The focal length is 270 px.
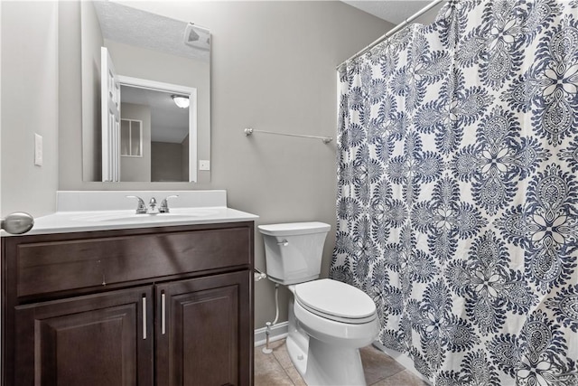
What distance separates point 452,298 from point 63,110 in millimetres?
2074

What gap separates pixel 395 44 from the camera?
1.61 metres

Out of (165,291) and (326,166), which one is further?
(326,166)

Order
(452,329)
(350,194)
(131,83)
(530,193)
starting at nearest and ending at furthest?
(530,193) → (452,329) → (131,83) → (350,194)

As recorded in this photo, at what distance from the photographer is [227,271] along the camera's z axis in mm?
1171

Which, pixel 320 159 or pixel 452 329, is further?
pixel 320 159

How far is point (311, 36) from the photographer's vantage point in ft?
6.50

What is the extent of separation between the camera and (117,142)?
1473 mm

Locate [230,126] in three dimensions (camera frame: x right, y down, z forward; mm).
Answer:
(-367, -422, 1710)

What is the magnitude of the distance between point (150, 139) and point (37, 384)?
3.72 ft

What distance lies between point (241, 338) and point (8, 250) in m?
0.87

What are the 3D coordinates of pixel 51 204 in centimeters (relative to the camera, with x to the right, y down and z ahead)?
(-109, 5, 124)

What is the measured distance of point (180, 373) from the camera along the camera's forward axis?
107 cm

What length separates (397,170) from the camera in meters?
1.58

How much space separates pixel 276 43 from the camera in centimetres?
185

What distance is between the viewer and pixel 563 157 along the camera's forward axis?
3.18 feet

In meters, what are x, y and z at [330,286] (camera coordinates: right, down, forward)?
(0.23, 0.52, 1.52)

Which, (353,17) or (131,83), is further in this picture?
(353,17)

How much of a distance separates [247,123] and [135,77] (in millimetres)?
662

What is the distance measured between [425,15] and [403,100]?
106 centimetres

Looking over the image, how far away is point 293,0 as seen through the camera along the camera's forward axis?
1894 millimetres

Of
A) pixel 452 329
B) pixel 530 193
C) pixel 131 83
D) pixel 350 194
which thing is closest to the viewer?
pixel 530 193

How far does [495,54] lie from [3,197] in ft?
6.13
